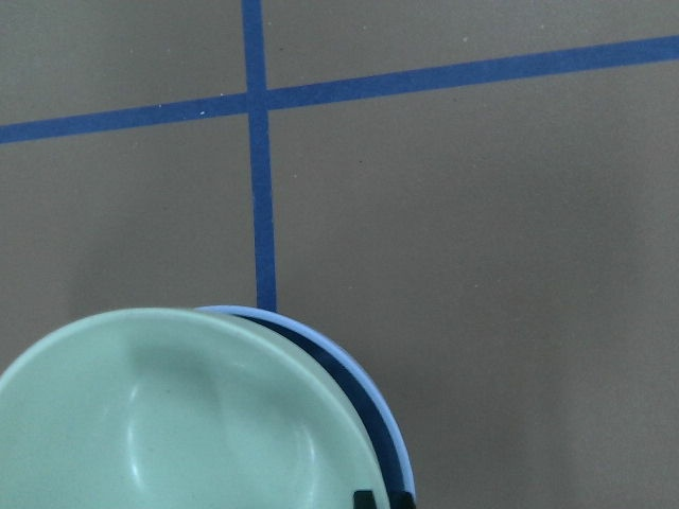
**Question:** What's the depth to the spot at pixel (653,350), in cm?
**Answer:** 20.1 cm

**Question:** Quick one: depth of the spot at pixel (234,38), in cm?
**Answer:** 24.0 cm

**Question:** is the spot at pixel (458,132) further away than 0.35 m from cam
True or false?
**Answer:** false

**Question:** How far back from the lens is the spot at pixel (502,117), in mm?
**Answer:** 214 mm

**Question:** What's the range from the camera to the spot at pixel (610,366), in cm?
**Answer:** 20.4 cm

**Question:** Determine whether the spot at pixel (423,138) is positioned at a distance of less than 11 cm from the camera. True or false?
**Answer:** false

